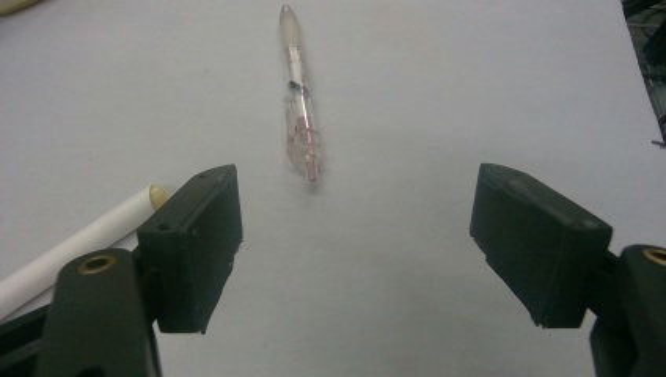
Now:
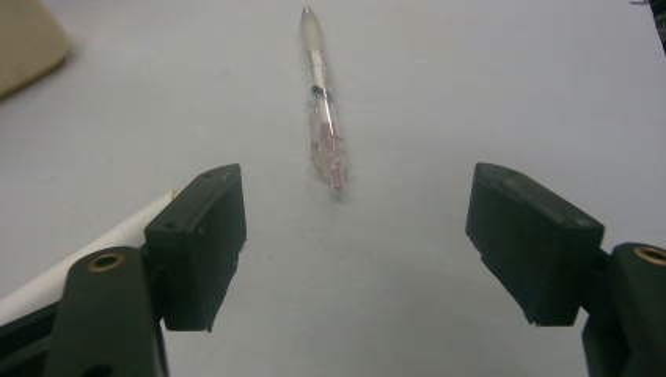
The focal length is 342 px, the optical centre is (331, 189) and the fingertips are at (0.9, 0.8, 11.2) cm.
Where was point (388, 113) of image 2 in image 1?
[364, 108]
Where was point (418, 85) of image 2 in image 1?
[395, 81]
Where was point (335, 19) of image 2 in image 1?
[313, 16]
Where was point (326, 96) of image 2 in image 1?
[303, 92]
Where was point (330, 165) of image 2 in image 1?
[305, 158]
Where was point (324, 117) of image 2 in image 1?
[300, 111]
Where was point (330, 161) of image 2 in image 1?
[305, 153]
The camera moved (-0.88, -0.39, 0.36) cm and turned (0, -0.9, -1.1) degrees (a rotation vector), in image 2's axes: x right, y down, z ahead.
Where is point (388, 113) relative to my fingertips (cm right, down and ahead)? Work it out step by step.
Match in image 1: (364, 108)
Lens distortion: small
Without the rotation = (364, 108) rotated by (0, 0.9, 1.1) degrees = (371, 109)
Disparity in x = 371 - 388 = -17 px
Pixels from centre = 371 - 331 = 40 px
Depth = (focal length * move right - pixels from centre * move ahead) / disparity = (342 * (-0.88) - 40 * 0.36) / (-17) = (-300.96 - 14.4) / (-17) = -315.36 / (-17) = 18.6 cm
Right of the camera = (x - centre x) * depth / focal length = (388 - 331) * 18.6 / 342 = 3.1 cm
Down from the camera = (y - centre y) * depth / focal length = (113 - 189) * 18.6 / 342 = -4.1 cm
From the fingertips = (right, down, depth) - fingertips = (3.1, -4.1, 18.6) - (0.9, 0.8, 11.2) = (2.2, -4.9, 7.4) cm
Between the fingers? no
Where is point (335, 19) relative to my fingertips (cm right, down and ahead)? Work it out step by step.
Match in image 1: (313, 16)
Lens distortion: small
Without the rotation = (313, 16) rotated by (0, 0.9, 1.1) degrees = (322, 16)
Disparity in x = 322 - 335 = -13 px
Pixels from centre = 322 - 331 = -9 px
Depth = (focal length * move right - pixels from centre * move ahead) / disparity = (342 * (-0.88) - (-9) * 0.36) / (-13) = (-300.96 - (-3.24)) / (-13) = -297.72 / (-13) = 22.9 cm
Right of the camera = (x - centre x) * depth / focal length = (335 - 331) * 22.9 / 342 = 0.3 cm
Down from the camera = (y - centre y) * depth / focal length = (19 - 189) * 22.9 / 342 = -11.4 cm
From the fingertips = (right, down, depth) - fingertips = (0.3, -11.4, 22.9) - (0.9, 0.8, 11.2) = (-0.6, -12.2, 11.7) cm
Between the fingers? no
